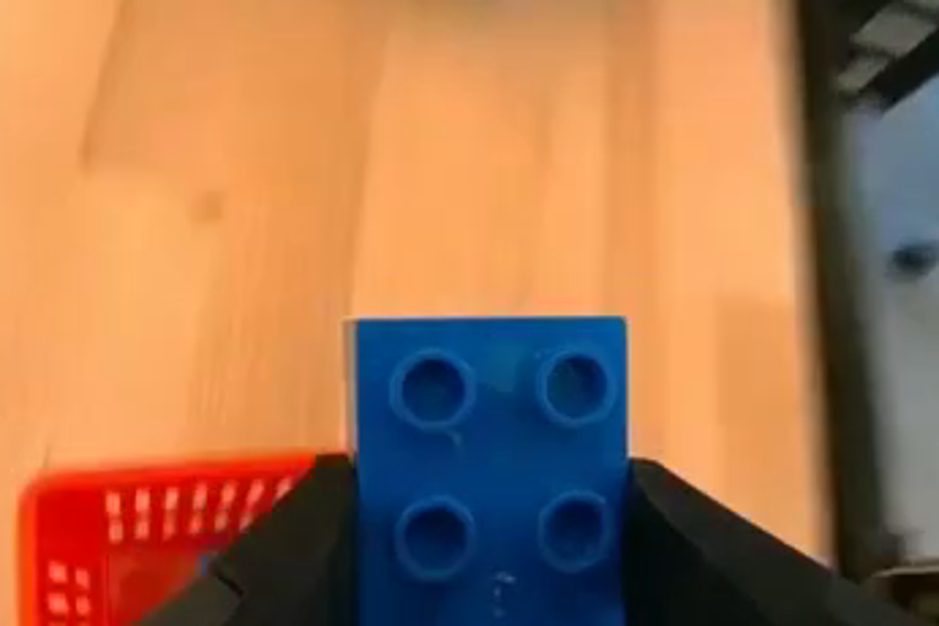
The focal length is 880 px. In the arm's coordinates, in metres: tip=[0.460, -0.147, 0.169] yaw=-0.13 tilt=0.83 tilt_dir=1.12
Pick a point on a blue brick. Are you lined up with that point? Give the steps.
Blue brick: at (491, 578)
Spot straight below the gripper: (492, 510)
Offset right in the image ≈ -0.004 m
Offset up in the image ≈ -0.010 m
Image right, in the arm's axes = (cos(yaw), sin(yaw)) = (cos(-0.13), sin(-0.13)) = (0.992, -0.130)
Image up, in the arm's axes = (-sin(yaw), cos(yaw)) = (0.130, 0.992)
Move = offset right · image right + offset up · image up = -0.004 · (0.992, -0.130) + (-0.010) · (0.130, 0.992) = (-0.005, -0.009) m
Target = tip + move = (0.460, -0.147) + (-0.005, -0.009) = (0.455, -0.156) m
Length of the move = √((-0.005)² + (-0.009)²) = 0.010 m
Lined up (within 0.02 m)? 0.010 < 0.02, so yes
